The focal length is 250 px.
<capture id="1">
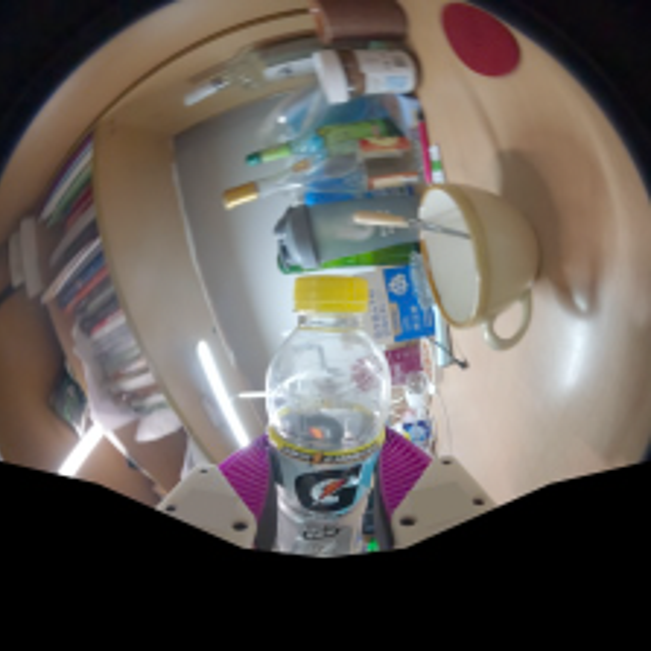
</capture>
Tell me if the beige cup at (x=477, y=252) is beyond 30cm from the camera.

no

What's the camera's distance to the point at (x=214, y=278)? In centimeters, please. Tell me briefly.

Depth: 68.3cm.

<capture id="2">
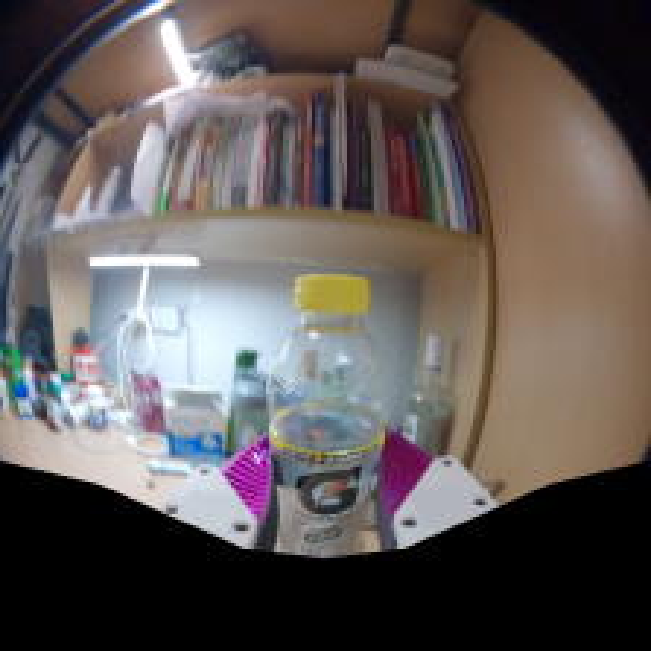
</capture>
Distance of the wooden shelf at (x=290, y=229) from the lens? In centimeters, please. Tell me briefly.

Roughly 37.1cm from the viewpoint.

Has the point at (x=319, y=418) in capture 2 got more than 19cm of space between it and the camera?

no

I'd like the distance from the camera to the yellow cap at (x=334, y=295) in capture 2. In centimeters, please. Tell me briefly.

About 9.5cm.

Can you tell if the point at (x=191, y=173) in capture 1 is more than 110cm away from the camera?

no

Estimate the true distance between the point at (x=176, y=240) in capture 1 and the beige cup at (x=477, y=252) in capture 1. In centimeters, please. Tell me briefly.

~53.7cm

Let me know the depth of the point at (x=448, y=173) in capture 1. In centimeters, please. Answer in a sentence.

Its depth is about 22.2cm.

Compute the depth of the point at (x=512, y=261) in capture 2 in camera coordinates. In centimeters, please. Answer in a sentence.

Its depth is about 29.1cm.

